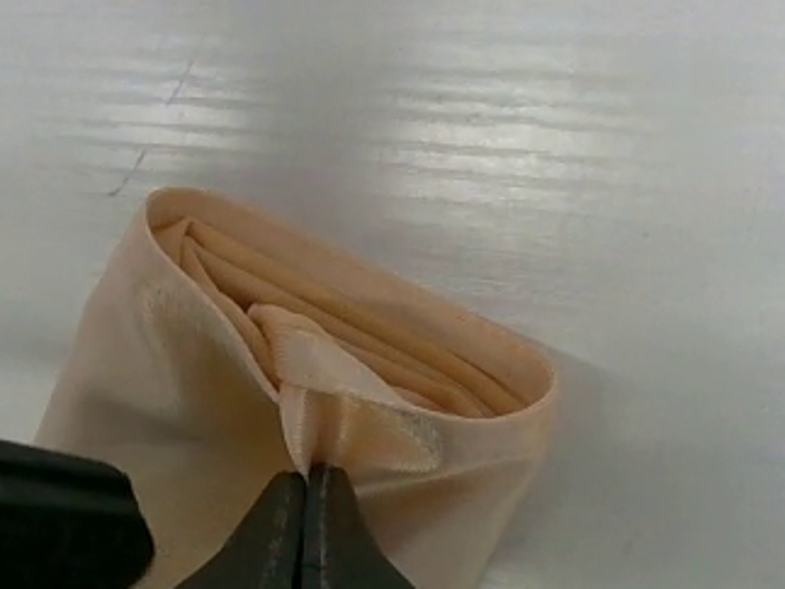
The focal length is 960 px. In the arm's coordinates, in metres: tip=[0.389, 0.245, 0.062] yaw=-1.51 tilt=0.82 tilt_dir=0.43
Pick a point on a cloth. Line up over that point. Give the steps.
Cloth: pixel (246, 351)
Spot straight below the gripper: (381, 451)
Gap right in the picture ≈ -0.014 m
Gap up in the picture ≈ 0.021 m
Picture right, in the arm's axes = (cos(yaw), sin(yaw)) = (cos(-1.51), sin(-1.51)) = (0.061, -0.998)
Picture up, in the arm's axes = (-sin(yaw), cos(yaw)) = (0.998, 0.061)
Move = gap right × picture right + gap up × picture up = -0.014 × (0.061, -0.998) + 0.021 × (0.998, 0.061) = (0.020, 0.015) m
Target = tip + move = (0.389, 0.245) + (0.020, 0.015) = (0.409, 0.260) m
Length of the move = √(0.020² + 0.015²) = 0.025 m
Lined up already (within 0.02 m)? 0.025 ≥ 0.02, so no
